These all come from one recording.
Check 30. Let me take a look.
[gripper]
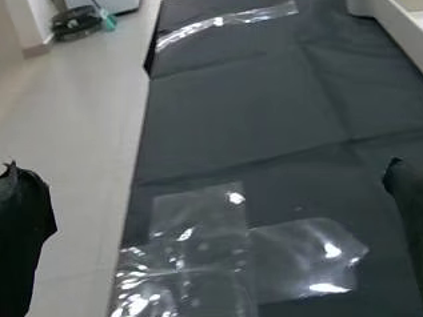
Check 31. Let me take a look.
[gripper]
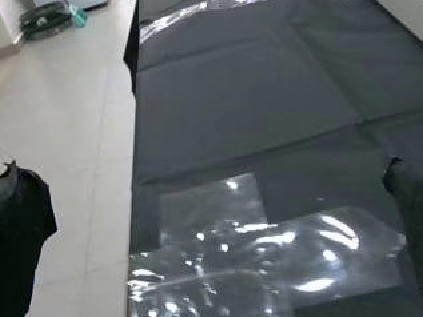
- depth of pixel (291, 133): 33.2 cm
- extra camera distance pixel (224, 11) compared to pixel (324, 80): 20.1 cm
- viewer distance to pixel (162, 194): 31.3 cm
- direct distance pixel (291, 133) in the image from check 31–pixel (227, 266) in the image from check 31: 11.2 cm
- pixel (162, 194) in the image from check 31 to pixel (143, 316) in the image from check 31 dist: 9.1 cm
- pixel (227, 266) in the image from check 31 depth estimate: 24.9 cm
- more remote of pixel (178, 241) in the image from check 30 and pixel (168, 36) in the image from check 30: pixel (168, 36) in the image from check 30
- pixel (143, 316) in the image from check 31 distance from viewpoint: 23.5 cm
